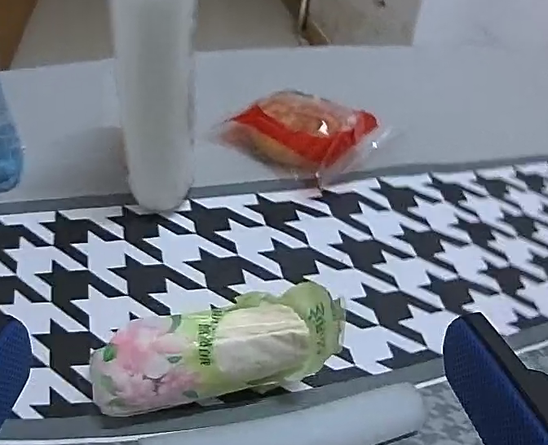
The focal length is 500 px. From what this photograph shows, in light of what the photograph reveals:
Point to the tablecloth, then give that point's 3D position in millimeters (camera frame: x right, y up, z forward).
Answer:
(436, 240), at (88, -11, 262)

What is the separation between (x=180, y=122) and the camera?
22.2 cm

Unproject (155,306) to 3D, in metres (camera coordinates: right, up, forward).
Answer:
(-0.052, -0.038, 0.216)

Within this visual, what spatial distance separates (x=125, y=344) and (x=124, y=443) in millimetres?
43

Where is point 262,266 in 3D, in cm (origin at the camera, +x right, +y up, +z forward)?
(-0.5, -2.1, 23.9)

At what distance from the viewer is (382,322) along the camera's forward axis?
0.223 m

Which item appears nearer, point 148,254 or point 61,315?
point 61,315

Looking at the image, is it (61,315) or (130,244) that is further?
(130,244)

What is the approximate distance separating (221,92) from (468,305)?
8.44 inches

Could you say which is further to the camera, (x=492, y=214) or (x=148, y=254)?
(x=492, y=214)

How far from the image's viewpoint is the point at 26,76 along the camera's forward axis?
1.091ft

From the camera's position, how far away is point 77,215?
0.247 m

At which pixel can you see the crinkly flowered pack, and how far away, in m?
(218, 350), 0.165 m

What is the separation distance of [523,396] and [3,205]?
0.839ft

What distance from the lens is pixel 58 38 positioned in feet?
6.235

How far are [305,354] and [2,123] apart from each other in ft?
0.640

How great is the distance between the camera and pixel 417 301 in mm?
233

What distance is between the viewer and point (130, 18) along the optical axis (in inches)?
7.05

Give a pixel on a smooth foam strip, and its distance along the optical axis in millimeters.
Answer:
[285, 432], 172 millimeters

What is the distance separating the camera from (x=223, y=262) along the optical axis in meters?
0.238
